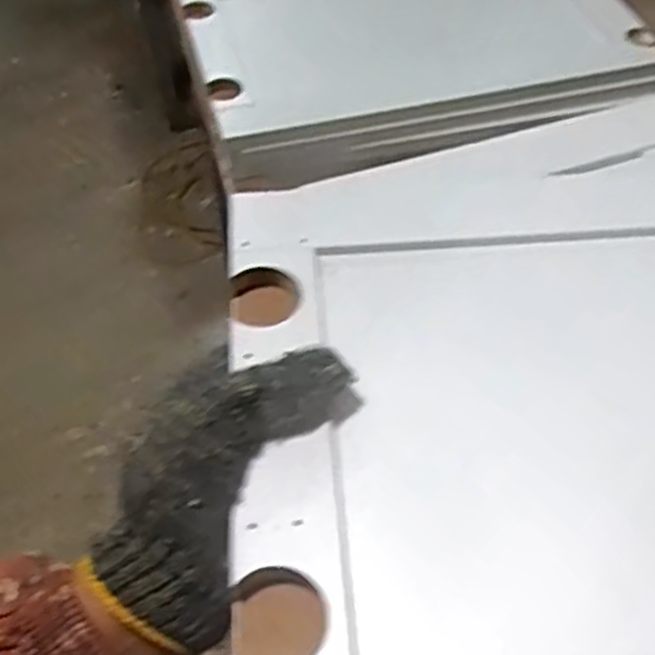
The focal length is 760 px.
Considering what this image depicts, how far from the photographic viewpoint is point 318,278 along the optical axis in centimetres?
34.0

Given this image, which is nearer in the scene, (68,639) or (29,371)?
(68,639)

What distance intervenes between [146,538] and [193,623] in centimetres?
3.7

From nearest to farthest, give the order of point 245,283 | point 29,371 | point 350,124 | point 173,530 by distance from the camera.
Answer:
1. point 173,530
2. point 245,283
3. point 350,124
4. point 29,371

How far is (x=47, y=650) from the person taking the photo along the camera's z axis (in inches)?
10.29

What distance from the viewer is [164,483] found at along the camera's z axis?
259mm

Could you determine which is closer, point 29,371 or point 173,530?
point 173,530

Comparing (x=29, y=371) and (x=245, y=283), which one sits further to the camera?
(x=29, y=371)

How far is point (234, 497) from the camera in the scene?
0.265 metres

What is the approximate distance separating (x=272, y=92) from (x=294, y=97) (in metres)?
0.021

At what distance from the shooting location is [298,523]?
0.867ft

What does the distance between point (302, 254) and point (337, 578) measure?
0.149 meters

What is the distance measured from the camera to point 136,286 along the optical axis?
5.993 ft

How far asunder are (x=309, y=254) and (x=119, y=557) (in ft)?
0.510

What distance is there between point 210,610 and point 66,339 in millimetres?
1580

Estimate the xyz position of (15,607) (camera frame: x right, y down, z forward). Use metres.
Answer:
(-0.114, 0.102, 0.274)

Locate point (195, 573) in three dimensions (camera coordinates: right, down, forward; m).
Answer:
(-0.045, 0.084, 0.258)

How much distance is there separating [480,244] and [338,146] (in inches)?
12.07

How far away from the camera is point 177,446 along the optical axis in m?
0.261

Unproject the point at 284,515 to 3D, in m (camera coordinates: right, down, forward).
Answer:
(-0.015, 0.066, 0.266)

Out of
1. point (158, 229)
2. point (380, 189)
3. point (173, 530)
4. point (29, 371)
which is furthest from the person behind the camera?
point (158, 229)

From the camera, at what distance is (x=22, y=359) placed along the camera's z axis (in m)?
1.666

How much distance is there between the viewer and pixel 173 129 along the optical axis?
6.414 feet
